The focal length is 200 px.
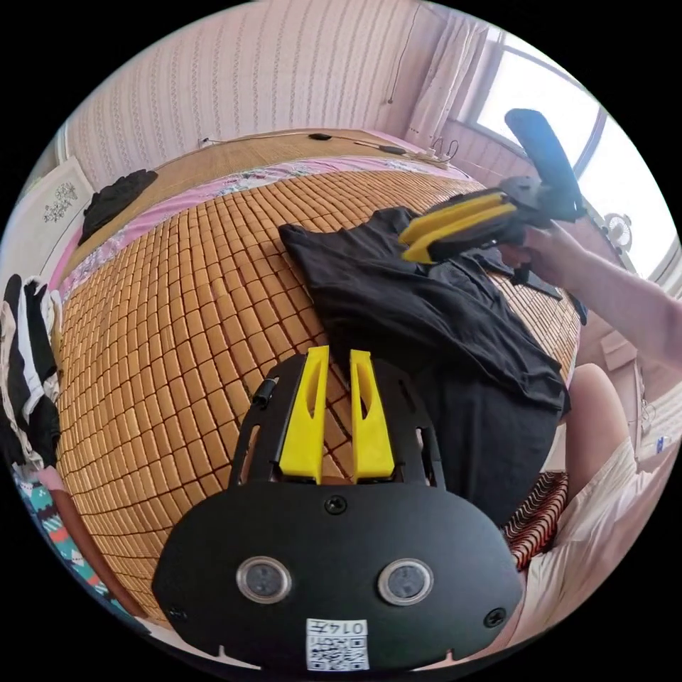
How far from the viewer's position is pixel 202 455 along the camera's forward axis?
0.519 ft

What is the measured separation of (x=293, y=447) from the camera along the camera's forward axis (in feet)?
0.219

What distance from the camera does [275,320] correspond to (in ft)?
0.761

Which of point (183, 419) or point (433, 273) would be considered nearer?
point (183, 419)

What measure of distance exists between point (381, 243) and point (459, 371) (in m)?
0.249

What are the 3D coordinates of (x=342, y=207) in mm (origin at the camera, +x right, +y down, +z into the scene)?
(-4, -300, 365)

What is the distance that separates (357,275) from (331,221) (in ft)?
0.539

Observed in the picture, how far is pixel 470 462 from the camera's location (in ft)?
0.617

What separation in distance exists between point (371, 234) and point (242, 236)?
23.1 cm

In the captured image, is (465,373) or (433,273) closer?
(465,373)

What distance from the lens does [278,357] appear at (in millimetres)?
215

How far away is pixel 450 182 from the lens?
616 millimetres

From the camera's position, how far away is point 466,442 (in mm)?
197

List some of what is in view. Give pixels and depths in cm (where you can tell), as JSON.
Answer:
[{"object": "wide bed", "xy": [156, 298]}, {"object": "black long sleeve", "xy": [426, 320], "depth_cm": 23.8}, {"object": "bright window", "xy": [618, 177]}]

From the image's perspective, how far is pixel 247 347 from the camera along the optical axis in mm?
213

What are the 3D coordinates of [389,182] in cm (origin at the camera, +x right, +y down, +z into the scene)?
(14.1, -51.3, 48.0)

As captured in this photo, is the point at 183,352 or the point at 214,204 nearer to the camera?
the point at 183,352

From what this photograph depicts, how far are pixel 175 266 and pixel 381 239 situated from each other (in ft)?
1.186
